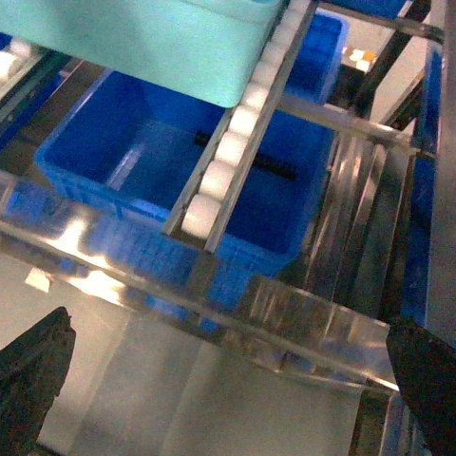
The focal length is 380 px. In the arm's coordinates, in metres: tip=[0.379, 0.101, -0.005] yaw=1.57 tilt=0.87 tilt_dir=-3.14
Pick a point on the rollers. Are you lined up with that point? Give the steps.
Rollers: pixel (220, 177)
Spot straight below the gripper: (204, 365)
Offset right in the picture ≈ 0.006 m
Offset up in the picture ≈ 0.134 m
Picture right, in the arm's axes = (cos(yaw), sin(yaw)) = (cos(1.57), sin(1.57)) = (0.001, 1.000)
Picture up, in the arm's axes = (-sin(yaw), cos(yaw)) = (-1.000, 0.001)
Move = offset right × picture right + offset up × picture up = 0.006 × (0.001, 1.000) + 0.134 × (-1.000, 0.001) = (-0.134, 0.006) m
New position = tip + move = (0.379, 0.101) + (-0.134, 0.006) = (0.245, 0.107) m
Length of the move = √((-0.134)² + 0.006²) = 0.134 m
Lined up (within 0.02 m)? 0.134 ≥ 0.02, so no
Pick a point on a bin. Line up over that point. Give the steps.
Bin: pixel (131, 39)
Spot straight below the gripper: (204, 365)
Offset right in the picture ≈ -0.068 m
Offset up in the picture ≈ 0.246 m
Picture right, in the arm's axes = (cos(yaw), sin(yaw)) = (cos(1.57), sin(1.57)) = (0.001, 1.000)
Picture up, in the arm's axes = (-sin(yaw), cos(yaw)) = (-1.000, 0.001)
Move = offset right × picture right + offset up × picture up = -0.068 × (0.001, 1.000) + 0.246 × (-1.000, 0.001) = (-0.246, -0.068) m
New position = tip + move = (0.379, 0.101) + (-0.246, -0.068) = (0.133, 0.033) m
Length of the move = √((-0.246)² + (-0.068)²) = 0.255 m
Lined up to begin with (within 0.02 m)? 0.255 ≥ 0.02, so no
